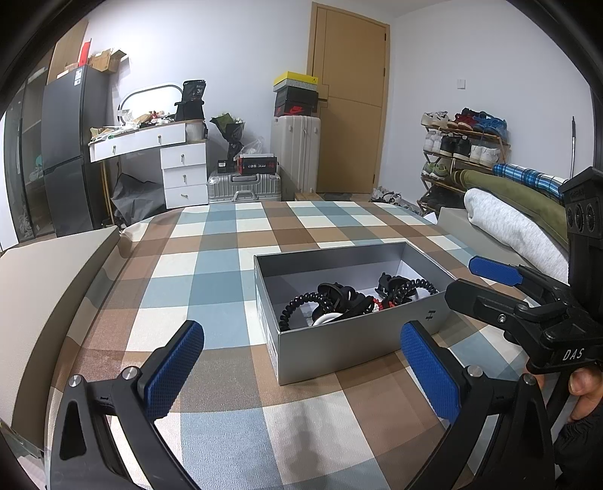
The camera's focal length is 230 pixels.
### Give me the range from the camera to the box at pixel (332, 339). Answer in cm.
15.2 centimetres.

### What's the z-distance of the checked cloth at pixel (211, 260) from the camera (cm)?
31.9 centimetres.

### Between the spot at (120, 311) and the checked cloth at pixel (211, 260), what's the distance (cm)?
15.2 centimetres.

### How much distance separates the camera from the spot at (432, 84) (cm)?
136.3 centimetres.

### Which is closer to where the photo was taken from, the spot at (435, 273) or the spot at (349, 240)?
The spot at (435, 273).

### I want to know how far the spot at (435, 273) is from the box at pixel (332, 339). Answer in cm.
14.2 centimetres.

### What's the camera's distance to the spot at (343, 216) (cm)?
52.1 centimetres.

